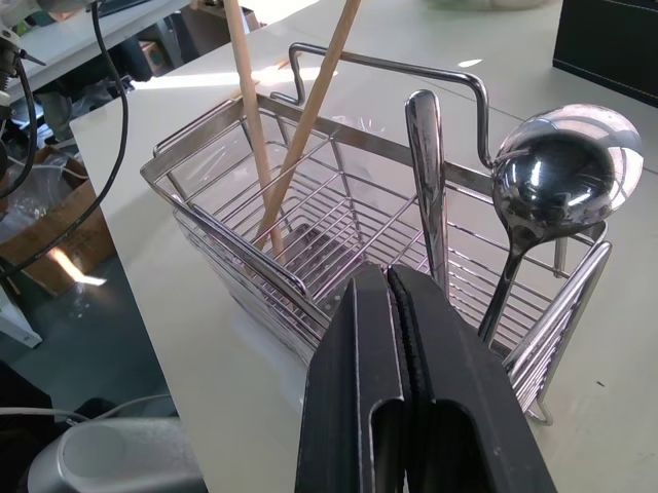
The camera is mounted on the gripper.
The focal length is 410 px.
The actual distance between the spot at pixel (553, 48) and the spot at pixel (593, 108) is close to 41.0 cm.
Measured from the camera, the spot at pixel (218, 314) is 32.3 cm away.
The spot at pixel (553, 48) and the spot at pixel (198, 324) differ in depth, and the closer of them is the spot at pixel (198, 324).
